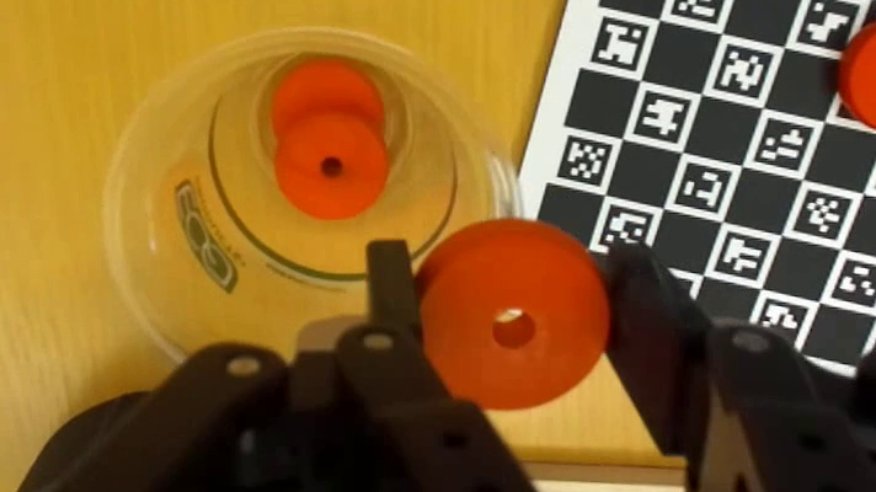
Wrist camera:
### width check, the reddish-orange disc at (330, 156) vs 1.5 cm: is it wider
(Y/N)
Y

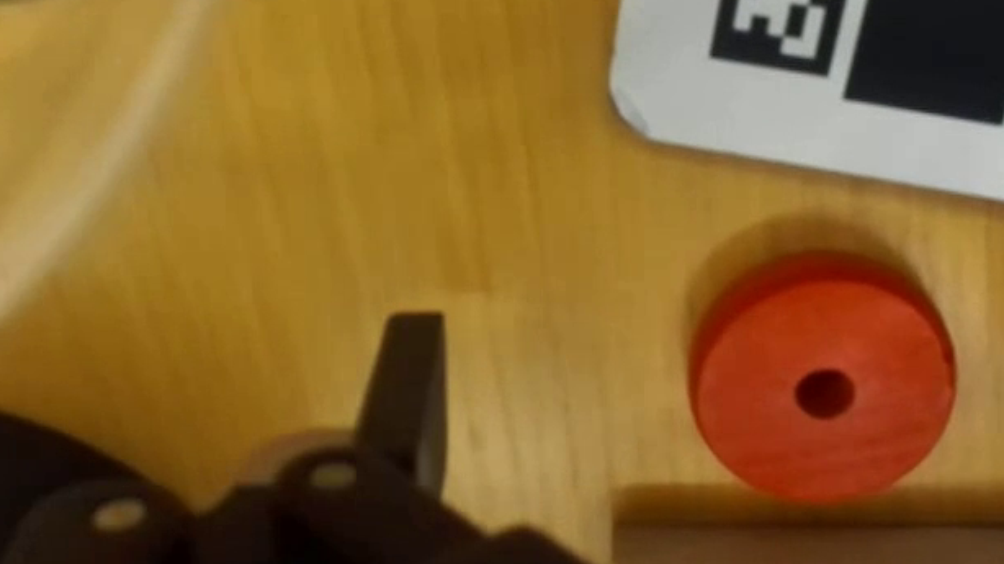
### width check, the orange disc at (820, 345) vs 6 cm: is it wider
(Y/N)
N

